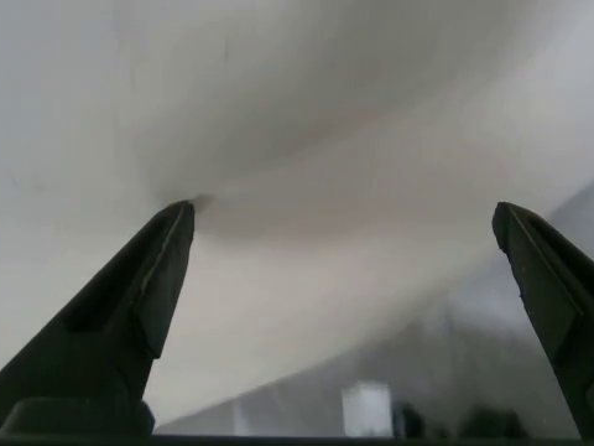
As far as I can tell, the surface at (515, 327) is 58.9 centimeters from the camera.
Taking depth into account, the surface at (474, 310) and the surface at (469, 323) are 2.4 centimeters apart.
The depth of the surface at (475, 382) is 62.4 centimeters.
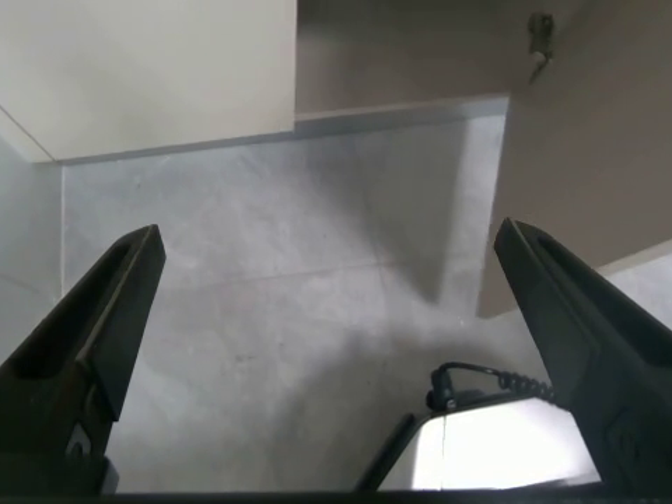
As far as I can tell, the surface at (461, 251) is 85.2 centimeters from the camera.
Taking depth into account, the surface at (304, 290) and the surface at (160, 375) are 27.7 centimeters apart.
The depth of the surface at (570, 90) is 63.5 centimeters.
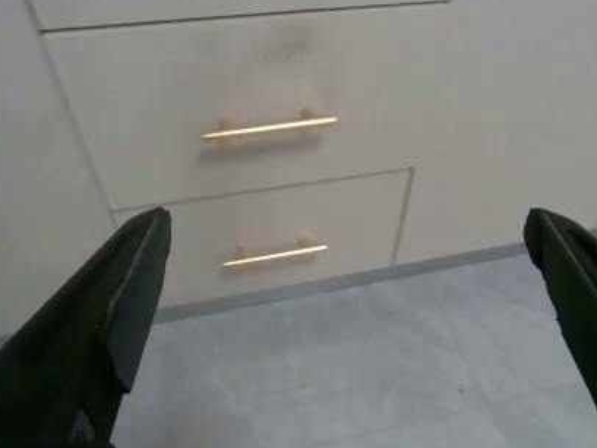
As far as I can tell, the surface at (501, 154) is 73.2 centimeters from the camera.
Taking depth into account, the surface at (343, 215) and the surface at (179, 406) are 38.0 centimeters apart.
The depth of the surface at (343, 215) is 74.3 centimeters.
